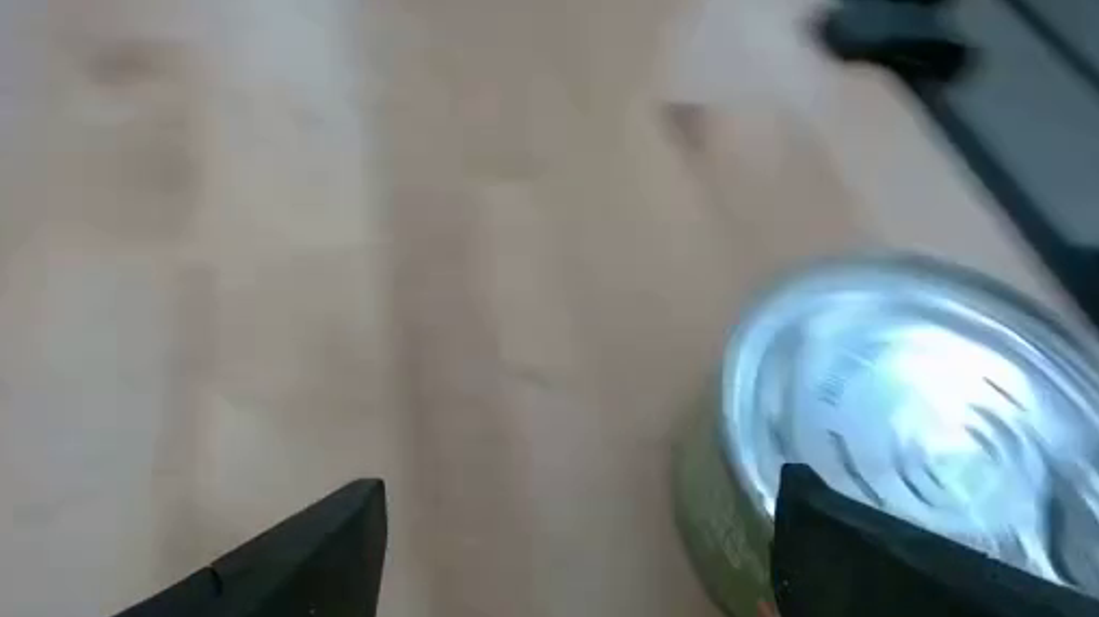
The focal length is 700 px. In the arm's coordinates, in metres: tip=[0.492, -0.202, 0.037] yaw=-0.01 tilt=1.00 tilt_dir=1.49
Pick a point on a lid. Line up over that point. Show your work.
Lid: at (909, 382)
Where the gripper would land: (535, 577)
Offset right in the picture: about 0.065 m
Offset up in the picture: about 0.026 m
Picture right, in the arm's axes = (cos(yaw), sin(yaw)) = (cos(-0.01), sin(-0.01)) = (1.000, -0.010)
Picture up, in the arm's axes = (-sin(yaw), cos(yaw)) = (0.010, 1.000)
Move = offset right * picture right + offset up * picture up = 0.065 * (1.000, -0.010) + 0.026 * (0.010, 1.000) = (0.065, 0.025) m
New position = tip + move = (0.492, -0.202) + (0.065, 0.025) = (0.557, -0.177) m
Distance to move = sqrt(0.065^2 + 0.025^2) = 0.070 m
Lined up already (within 0.02 m)? 0.070 >= 0.02, so no
